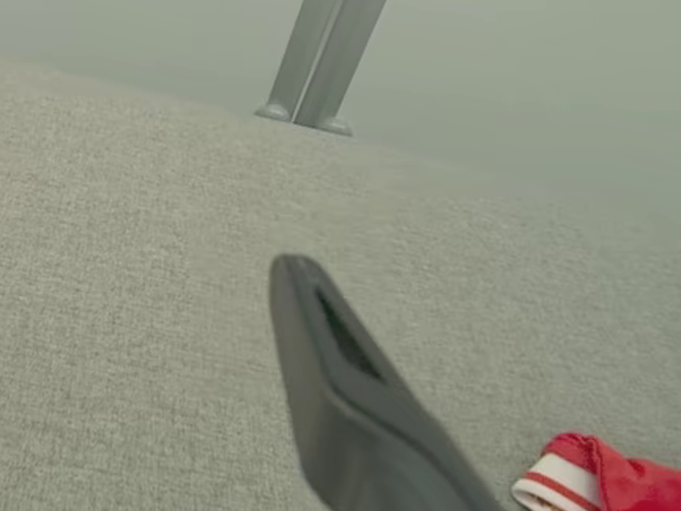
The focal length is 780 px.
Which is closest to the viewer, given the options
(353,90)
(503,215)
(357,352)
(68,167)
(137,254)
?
(357,352)

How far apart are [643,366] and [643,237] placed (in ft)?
0.504

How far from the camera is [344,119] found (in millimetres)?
862

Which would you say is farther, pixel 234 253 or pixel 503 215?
pixel 503 215

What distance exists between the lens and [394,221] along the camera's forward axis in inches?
16.36

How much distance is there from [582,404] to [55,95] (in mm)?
300

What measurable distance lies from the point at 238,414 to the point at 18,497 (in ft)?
0.271

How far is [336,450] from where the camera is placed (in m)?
0.087

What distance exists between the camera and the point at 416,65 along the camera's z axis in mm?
838

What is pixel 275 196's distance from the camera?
39.4 cm

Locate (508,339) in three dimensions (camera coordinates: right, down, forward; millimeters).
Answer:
(67, 34, 362)

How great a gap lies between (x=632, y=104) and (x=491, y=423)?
0.676m

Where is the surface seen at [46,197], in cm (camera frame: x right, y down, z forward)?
(-12.6, -2.6, 32.2)

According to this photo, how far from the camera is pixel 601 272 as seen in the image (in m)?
0.448

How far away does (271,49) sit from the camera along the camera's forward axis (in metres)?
0.796

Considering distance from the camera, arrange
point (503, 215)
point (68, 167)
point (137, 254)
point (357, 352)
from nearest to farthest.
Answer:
point (357, 352) < point (137, 254) < point (68, 167) < point (503, 215)

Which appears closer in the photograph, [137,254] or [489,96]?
[137,254]

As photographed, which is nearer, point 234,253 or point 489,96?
point 234,253

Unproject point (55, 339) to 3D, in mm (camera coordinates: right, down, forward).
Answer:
(-98, 30, 260)

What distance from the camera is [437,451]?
82mm

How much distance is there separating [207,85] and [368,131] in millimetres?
182

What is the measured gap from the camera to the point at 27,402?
23.5 cm

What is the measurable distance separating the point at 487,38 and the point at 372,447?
799 millimetres
